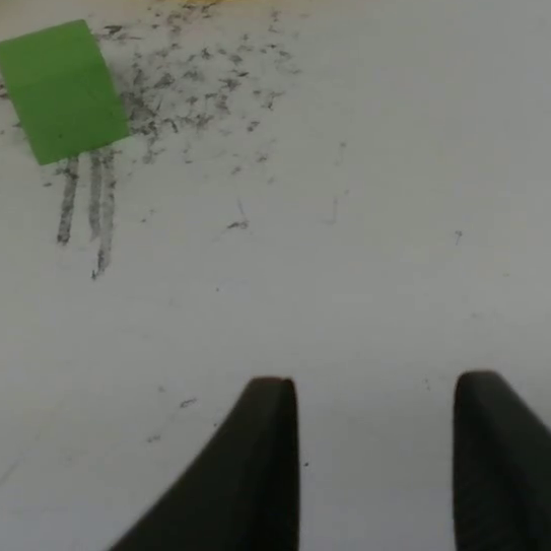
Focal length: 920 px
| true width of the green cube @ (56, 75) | 4cm |
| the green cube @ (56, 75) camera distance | 33cm |
